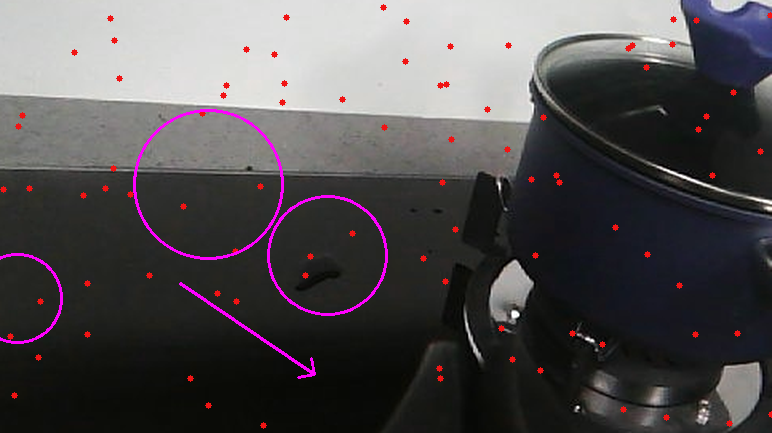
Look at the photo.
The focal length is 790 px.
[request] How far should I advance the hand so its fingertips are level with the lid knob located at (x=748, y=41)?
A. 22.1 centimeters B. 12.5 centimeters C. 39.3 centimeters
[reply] A
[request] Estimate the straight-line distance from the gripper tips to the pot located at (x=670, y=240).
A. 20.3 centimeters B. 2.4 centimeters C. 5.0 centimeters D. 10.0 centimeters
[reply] A
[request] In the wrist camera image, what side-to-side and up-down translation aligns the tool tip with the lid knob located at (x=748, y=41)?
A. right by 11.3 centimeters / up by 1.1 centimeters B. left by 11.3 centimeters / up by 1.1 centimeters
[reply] A
